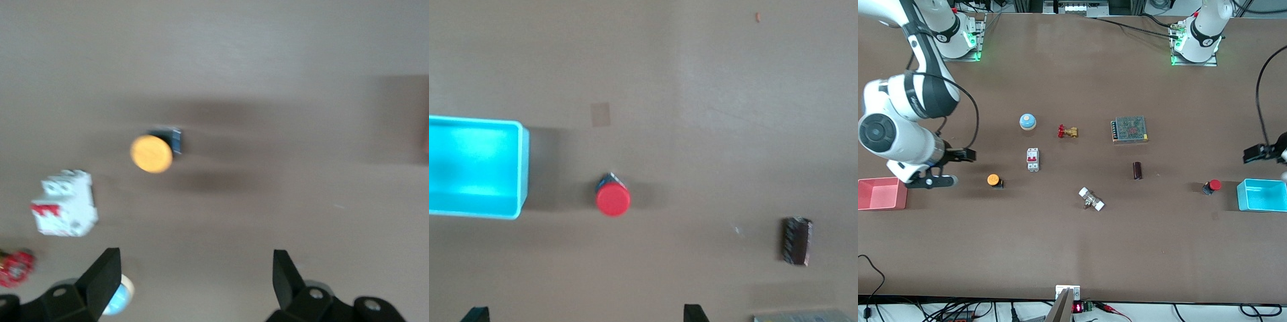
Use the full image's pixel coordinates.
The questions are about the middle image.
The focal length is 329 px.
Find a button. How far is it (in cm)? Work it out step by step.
Location: (613, 199)
Edges: (599, 209), (623, 184)
Span in the image = √((623 − 599)² + (209 − 184)²) = 35 px
Real span ≈ 3.9 cm
Depth = focal length × real span / span in the image = 329 × 3.9 / 35 = 36.7 cm
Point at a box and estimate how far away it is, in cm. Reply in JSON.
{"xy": [454, 164], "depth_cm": 42.7}
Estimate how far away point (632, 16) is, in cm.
40.1
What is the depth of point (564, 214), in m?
0.444
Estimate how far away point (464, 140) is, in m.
0.421
